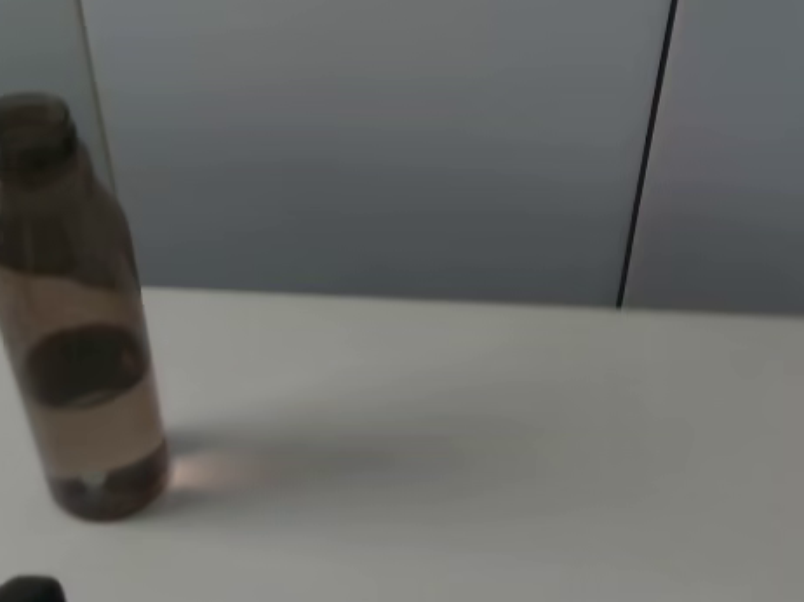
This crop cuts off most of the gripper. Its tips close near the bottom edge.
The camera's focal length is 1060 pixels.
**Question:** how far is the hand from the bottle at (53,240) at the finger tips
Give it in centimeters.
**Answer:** 37.5 centimeters

